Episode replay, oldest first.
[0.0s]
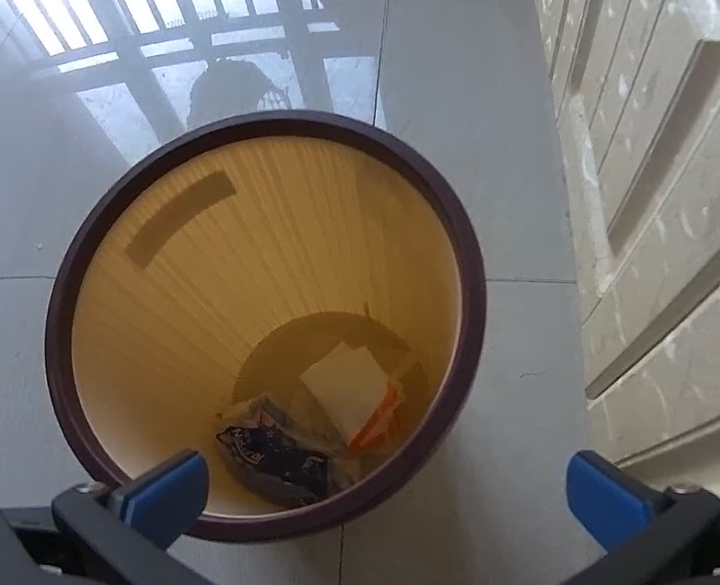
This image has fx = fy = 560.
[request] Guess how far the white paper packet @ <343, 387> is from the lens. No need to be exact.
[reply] 48 centimeters.
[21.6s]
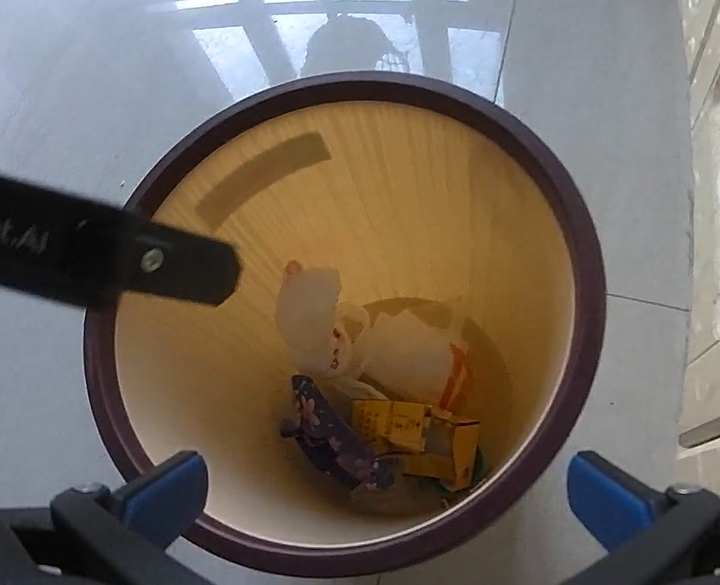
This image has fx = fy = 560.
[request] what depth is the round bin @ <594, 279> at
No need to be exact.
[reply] 21 centimeters.
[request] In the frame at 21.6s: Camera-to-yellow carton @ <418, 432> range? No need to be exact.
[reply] 40 centimeters.
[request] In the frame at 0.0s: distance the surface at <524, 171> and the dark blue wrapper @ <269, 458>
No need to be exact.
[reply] 40 centimeters.
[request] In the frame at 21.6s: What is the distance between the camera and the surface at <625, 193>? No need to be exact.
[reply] 50 centimeters.
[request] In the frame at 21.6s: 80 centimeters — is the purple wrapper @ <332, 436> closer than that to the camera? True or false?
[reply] True.
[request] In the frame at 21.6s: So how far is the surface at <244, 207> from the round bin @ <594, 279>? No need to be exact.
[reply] 21 centimeters.
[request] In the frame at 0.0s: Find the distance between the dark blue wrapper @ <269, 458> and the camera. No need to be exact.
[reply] 45 centimeters.
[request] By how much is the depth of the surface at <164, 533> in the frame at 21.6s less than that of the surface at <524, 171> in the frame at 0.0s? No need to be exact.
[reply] 49 centimeters.
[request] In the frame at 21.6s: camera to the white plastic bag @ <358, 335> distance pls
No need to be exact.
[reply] 45 centimeters.
